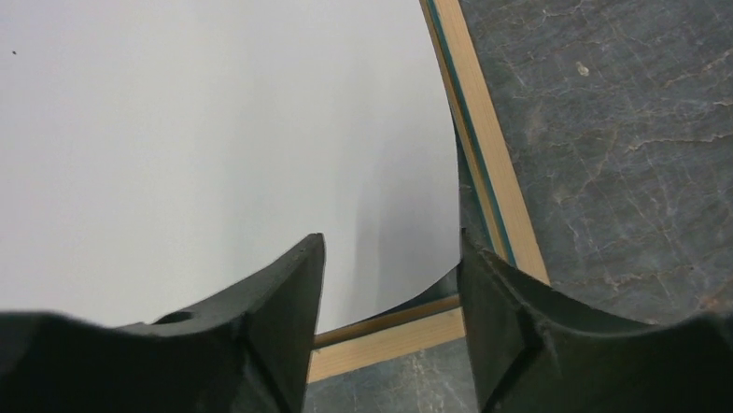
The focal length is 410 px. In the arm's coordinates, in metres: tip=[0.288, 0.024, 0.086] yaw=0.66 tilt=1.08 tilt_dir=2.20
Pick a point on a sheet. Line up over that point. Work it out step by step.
Sheet: pixel (226, 124)
Going straight down, the gripper lands at: (383, 252)
Error right in the image: about -0.091 m
Error up in the image: about 0.073 m
Image right, in the arm's axes = (cos(yaw), sin(yaw)) = (cos(0.66), sin(0.66)) = (0.790, 0.613)
Image up, in the arm's axes = (-sin(yaw), cos(yaw)) = (-0.613, 0.790)
Move = error right * image right + error up * image up = -0.091 * (0.790, 0.613) + 0.073 * (-0.613, 0.790) = (-0.117, 0.002) m
Target = tip + move = (0.288, 0.024) + (-0.117, 0.002) = (0.171, 0.026) m
Length of the move = sqrt((-0.117)^2 + 0.002^2) = 0.117 m
Lined up before the move (within 0.02 m)? 0.117 >= 0.02, so no
